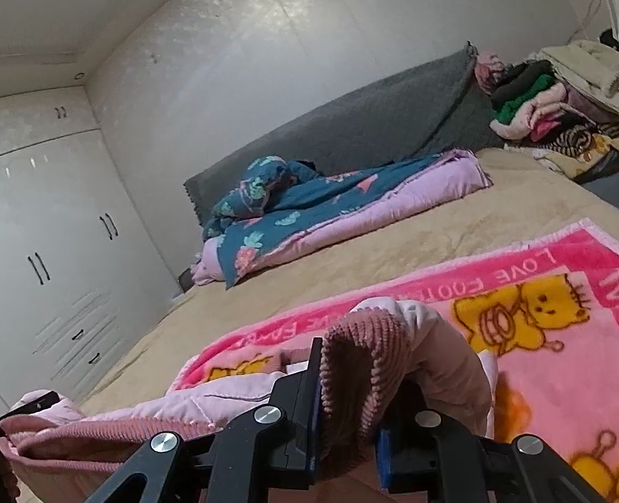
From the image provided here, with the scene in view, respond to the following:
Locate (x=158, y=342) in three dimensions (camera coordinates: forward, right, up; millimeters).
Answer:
(1288, -646, -371)

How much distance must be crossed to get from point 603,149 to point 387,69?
1.345m

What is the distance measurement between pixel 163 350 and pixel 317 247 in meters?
0.722

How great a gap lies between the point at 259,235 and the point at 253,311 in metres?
0.448

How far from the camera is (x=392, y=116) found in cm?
179.3

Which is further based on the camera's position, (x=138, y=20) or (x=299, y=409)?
(x=138, y=20)

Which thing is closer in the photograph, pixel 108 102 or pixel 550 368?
pixel 550 368

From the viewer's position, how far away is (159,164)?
8.295 ft

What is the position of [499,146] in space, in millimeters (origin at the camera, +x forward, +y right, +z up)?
(1606, 1039, 604)

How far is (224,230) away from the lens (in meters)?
1.768

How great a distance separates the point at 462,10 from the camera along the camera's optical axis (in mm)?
1529

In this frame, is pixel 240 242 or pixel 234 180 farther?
pixel 234 180

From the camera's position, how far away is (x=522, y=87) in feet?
3.980

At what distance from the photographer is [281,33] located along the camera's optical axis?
75.85 inches

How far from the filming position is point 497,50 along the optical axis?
1540 millimetres

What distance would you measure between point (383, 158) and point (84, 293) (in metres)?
2.228

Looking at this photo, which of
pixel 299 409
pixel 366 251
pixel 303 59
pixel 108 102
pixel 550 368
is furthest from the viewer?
pixel 108 102

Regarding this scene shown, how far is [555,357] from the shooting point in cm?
32.9

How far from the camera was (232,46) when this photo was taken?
2.039 meters

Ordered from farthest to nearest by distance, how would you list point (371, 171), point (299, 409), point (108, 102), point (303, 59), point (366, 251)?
point (108, 102) → point (303, 59) → point (371, 171) → point (366, 251) → point (299, 409)

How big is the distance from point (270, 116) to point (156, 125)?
100.8 centimetres

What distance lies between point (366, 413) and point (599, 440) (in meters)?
0.321

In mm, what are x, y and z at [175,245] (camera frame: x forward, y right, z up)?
(2784, -1167, 58)
